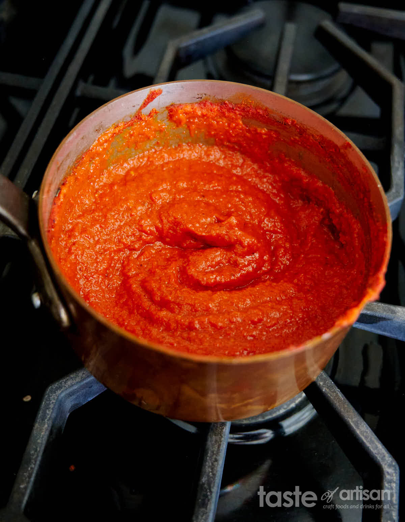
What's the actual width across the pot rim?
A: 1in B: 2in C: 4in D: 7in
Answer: D
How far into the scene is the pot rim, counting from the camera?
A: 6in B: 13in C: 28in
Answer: B
